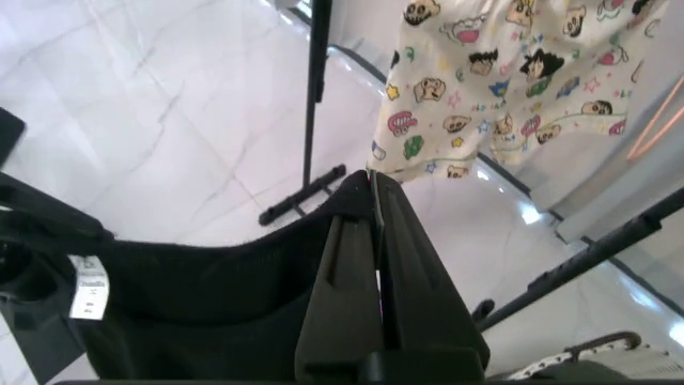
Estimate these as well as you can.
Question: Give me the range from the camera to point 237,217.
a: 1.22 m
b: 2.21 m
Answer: a

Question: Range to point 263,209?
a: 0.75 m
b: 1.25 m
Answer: b

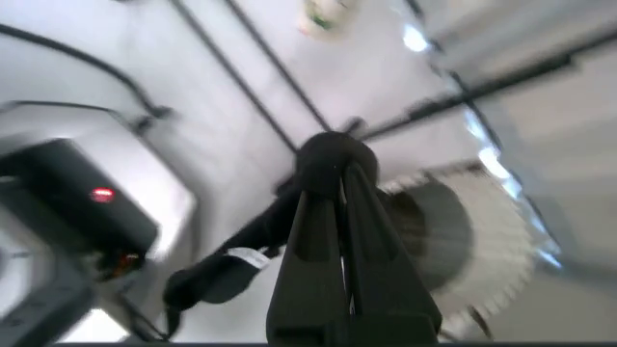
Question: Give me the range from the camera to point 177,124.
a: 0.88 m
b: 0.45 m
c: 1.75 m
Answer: a

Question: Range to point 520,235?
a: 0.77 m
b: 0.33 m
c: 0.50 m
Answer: a

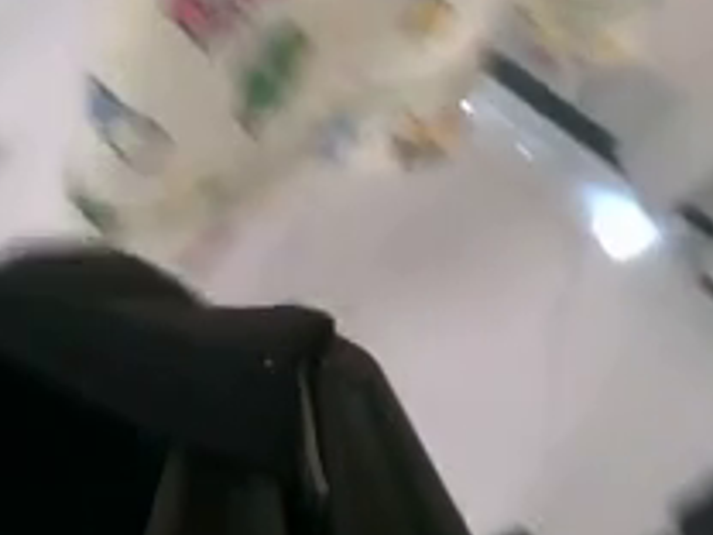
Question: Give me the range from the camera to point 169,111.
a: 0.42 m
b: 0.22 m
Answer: a

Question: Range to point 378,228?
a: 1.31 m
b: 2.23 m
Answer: a

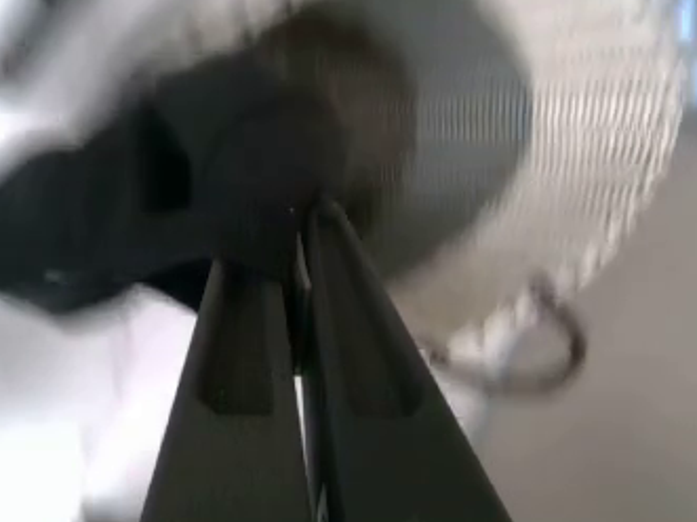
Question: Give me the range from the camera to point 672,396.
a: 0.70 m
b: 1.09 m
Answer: b

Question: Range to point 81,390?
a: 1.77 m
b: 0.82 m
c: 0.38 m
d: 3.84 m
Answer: b

